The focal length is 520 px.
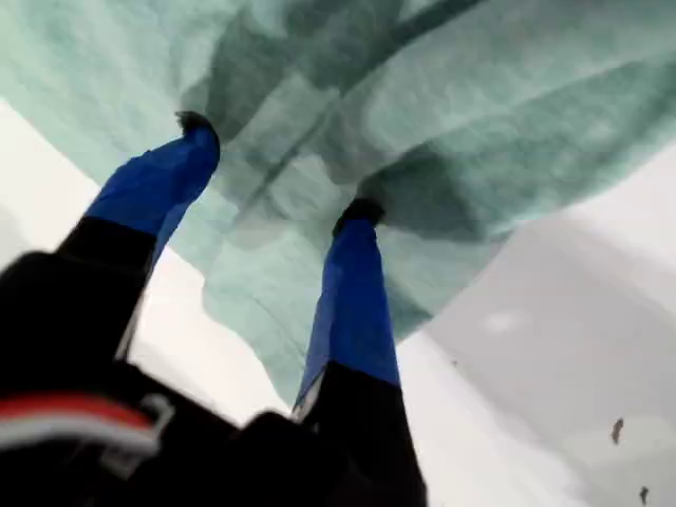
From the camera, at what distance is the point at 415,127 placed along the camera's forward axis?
12.1cm

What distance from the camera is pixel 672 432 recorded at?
18.6cm

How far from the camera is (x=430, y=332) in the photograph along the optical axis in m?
0.197
